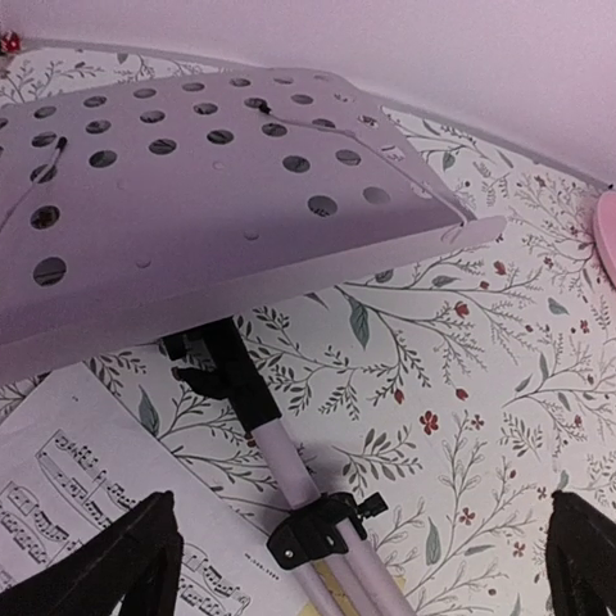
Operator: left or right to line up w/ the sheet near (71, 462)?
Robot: Left, that's it.
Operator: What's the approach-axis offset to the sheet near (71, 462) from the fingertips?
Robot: That'd be 8 cm.
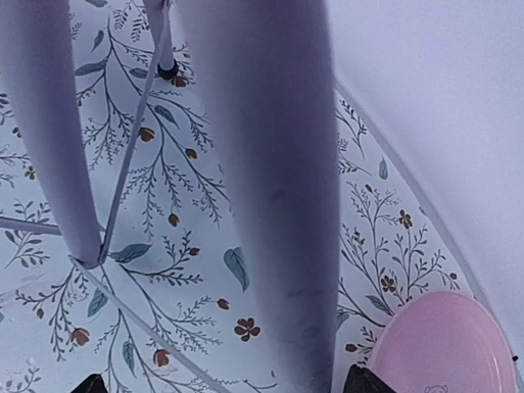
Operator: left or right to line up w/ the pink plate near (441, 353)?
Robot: Right, that's it.
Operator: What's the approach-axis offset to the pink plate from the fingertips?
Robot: That'd be 11 cm.
